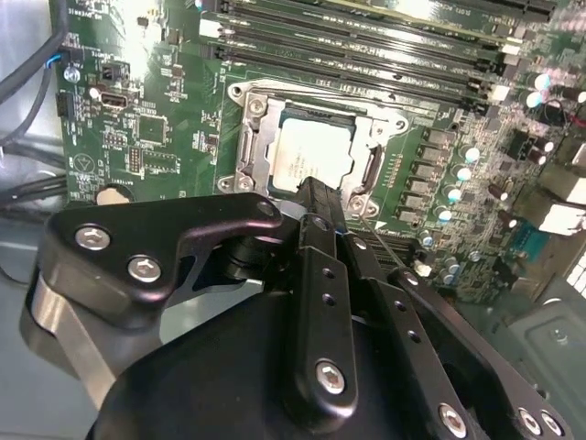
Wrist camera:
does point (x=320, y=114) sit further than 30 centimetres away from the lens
Nope
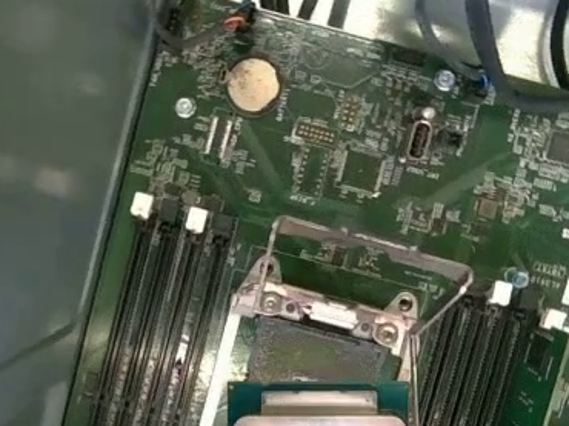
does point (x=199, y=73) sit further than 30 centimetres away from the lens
Nope
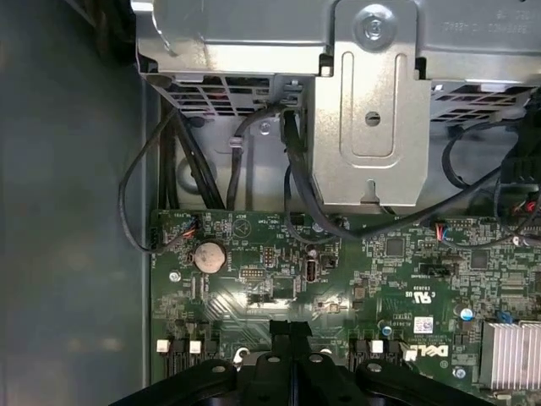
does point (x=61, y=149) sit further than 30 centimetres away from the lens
Nope
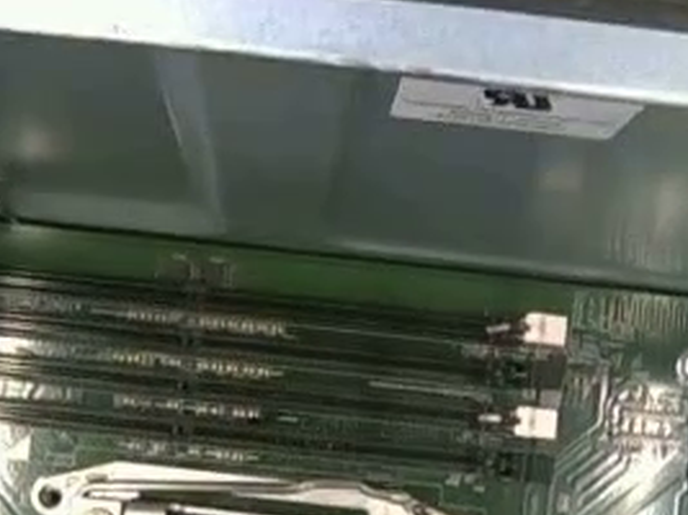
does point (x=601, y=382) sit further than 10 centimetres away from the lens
Yep
